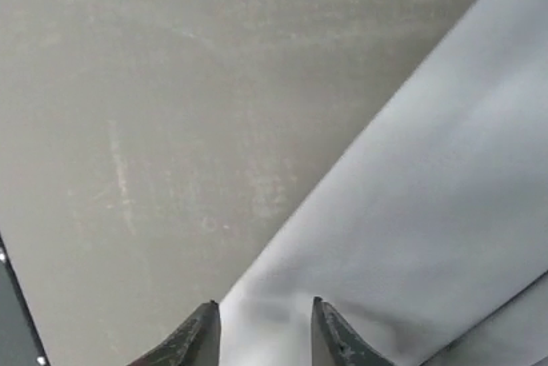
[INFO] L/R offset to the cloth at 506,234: 6.0 centimetres right.
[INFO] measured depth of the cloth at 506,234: 12.8 centimetres.
